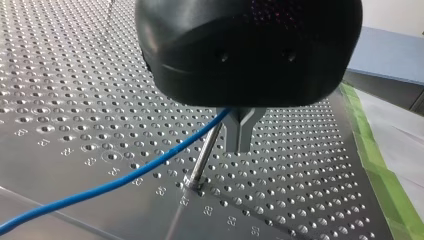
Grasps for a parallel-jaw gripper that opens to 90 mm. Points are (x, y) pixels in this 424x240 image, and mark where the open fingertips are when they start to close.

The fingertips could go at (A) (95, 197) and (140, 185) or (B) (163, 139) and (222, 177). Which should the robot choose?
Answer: B

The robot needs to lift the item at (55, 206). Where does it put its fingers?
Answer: [[112, 175], [126, 207]]

